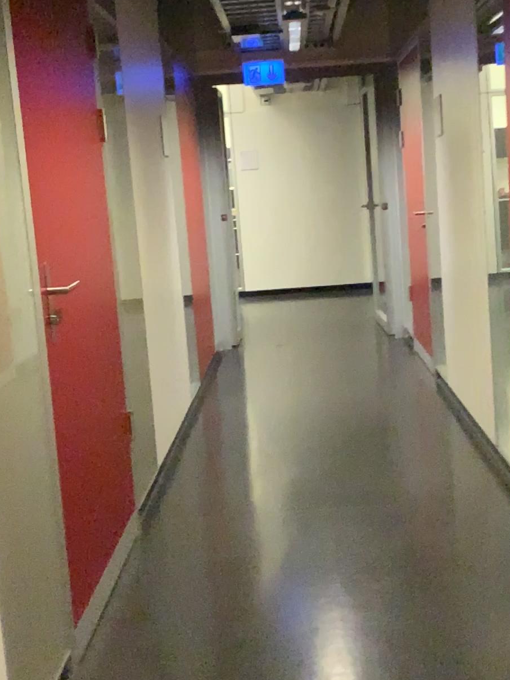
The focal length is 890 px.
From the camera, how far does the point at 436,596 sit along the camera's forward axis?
9.13 ft

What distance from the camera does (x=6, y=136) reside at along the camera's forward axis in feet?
7.15

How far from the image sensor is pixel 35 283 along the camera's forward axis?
7.73 ft

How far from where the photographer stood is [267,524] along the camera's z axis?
3472mm

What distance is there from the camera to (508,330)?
369 cm

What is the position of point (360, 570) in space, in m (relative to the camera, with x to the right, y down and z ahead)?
(0.35, 0.76, 3.01)

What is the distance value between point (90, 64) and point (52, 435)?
4.70 feet

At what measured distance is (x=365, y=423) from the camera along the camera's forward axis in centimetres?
475

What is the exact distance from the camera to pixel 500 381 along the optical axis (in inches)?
153

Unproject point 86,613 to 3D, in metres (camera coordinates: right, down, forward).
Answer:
(-0.51, 0.83, 2.80)

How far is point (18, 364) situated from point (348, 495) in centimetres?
190

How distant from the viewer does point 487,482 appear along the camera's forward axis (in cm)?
372

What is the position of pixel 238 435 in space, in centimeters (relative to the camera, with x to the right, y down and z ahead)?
(-8, 49, 465)

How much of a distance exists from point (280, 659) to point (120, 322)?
1.47 m

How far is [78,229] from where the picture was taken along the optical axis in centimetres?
278
